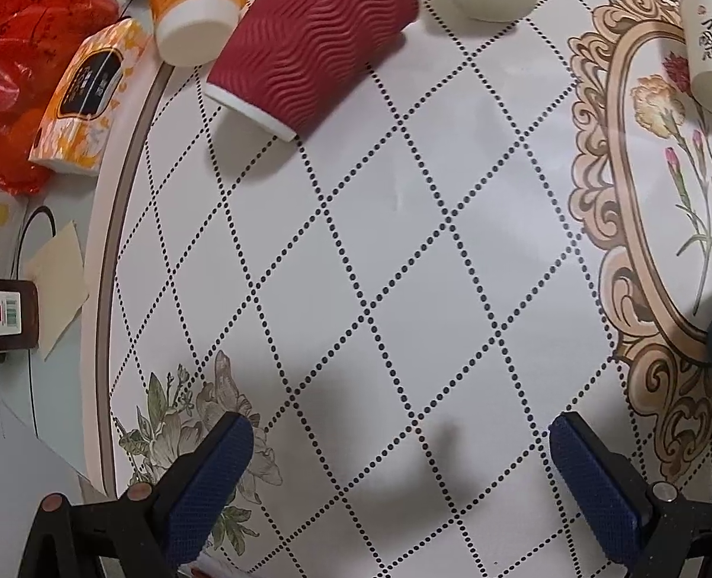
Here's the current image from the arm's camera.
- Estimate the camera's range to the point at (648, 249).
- Around 18.3 cm.
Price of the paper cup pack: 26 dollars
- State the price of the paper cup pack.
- 26 dollars
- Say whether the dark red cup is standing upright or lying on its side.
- The dark red cup is lying on its side.
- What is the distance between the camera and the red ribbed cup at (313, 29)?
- Around 16.7 cm.
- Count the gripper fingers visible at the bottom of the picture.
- Two fingers
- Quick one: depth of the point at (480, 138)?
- Around 21.5 cm.
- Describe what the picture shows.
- A two-fingered gripper is over a table covered with a white, dotted-diamond and floral patterned cloth, with a wavy-ribbed red cup and other partly visible items near the top and left edges.
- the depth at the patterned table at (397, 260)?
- Around 22.3 cm.
